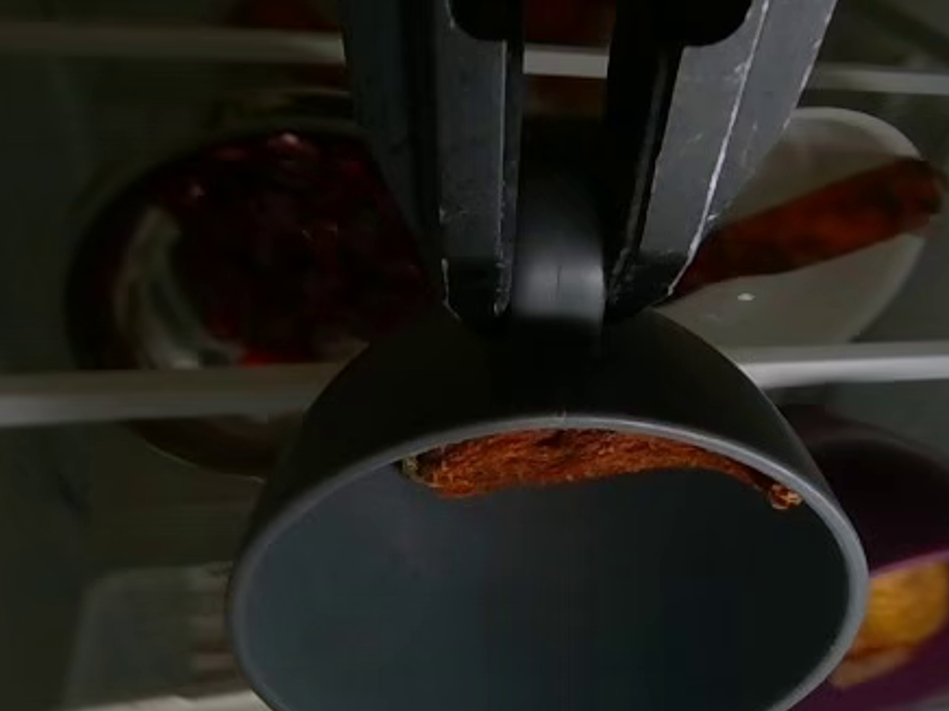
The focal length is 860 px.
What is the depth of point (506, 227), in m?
0.08
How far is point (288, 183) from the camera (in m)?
0.33
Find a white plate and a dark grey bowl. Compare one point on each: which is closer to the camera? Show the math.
White plate: at (832, 301), depth ~ 41.5 cm
Dark grey bowl: at (595, 627), depth ~ 18.5 cm
Depths: 18.5 < 41.5
Answer: dark grey bowl
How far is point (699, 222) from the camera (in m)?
0.08
